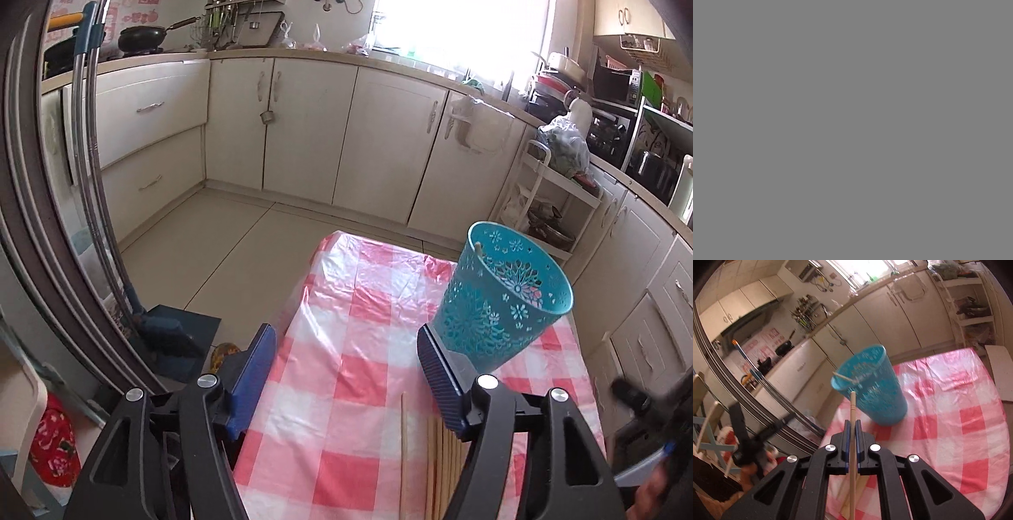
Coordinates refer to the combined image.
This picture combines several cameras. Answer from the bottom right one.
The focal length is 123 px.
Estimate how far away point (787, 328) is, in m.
1.68
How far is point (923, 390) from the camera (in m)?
0.28
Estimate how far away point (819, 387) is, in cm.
144.2
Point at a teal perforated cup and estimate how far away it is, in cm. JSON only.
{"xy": [873, 384], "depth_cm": 20.0}
